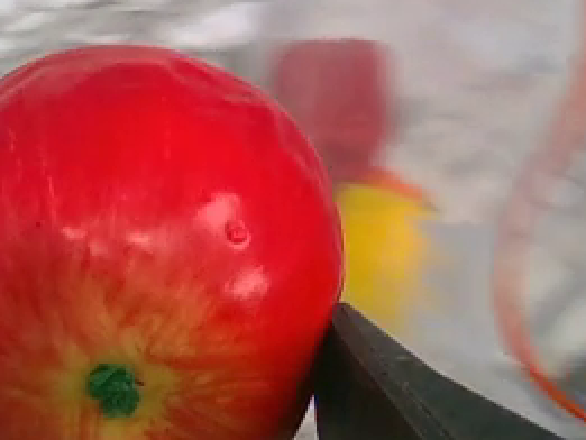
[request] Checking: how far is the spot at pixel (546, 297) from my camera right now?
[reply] Close to 65.6 centimetres.
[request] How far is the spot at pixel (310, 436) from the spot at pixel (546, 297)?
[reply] Straight line: 23.1 centimetres.
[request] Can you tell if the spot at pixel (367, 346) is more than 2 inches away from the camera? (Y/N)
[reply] Y
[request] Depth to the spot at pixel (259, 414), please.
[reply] 12.9 centimetres from the camera.
